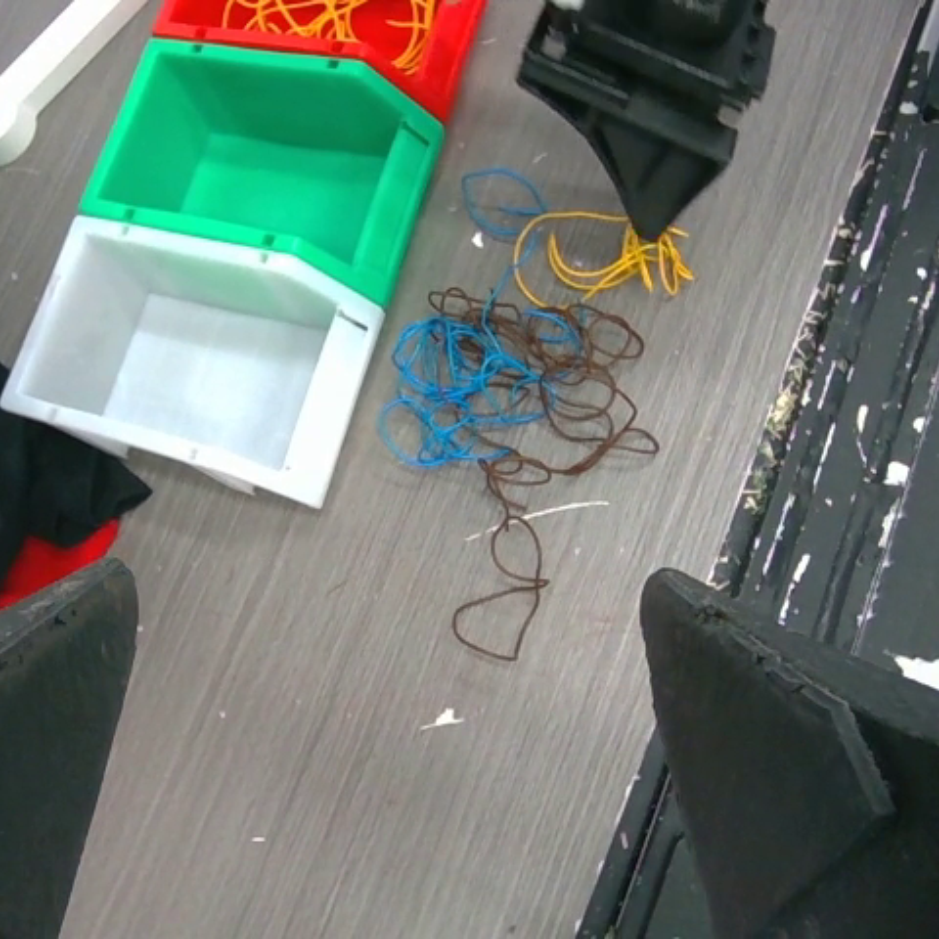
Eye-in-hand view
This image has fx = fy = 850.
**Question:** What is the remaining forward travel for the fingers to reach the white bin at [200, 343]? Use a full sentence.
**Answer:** The forward distance from the fingertips along the gripper's axis to the white bin at [200, 343] is 0.325 m.

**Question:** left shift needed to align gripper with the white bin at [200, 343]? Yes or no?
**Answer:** yes

